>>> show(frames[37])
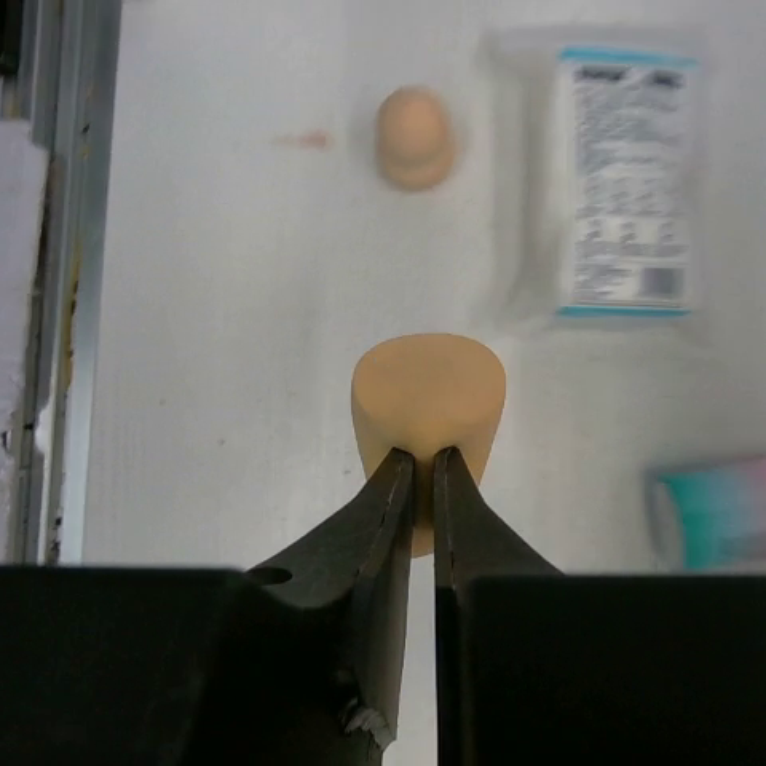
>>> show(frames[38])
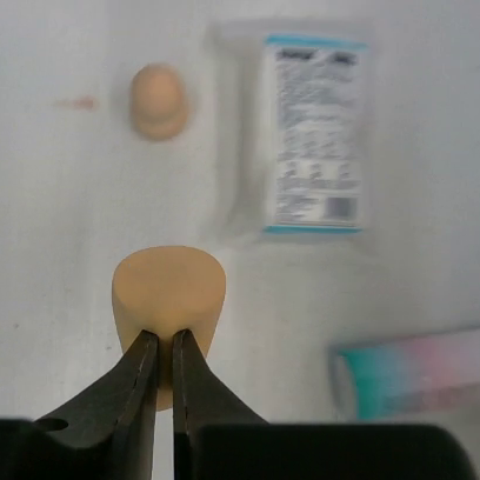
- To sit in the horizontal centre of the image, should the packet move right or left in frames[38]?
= left
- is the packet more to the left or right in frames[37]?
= right
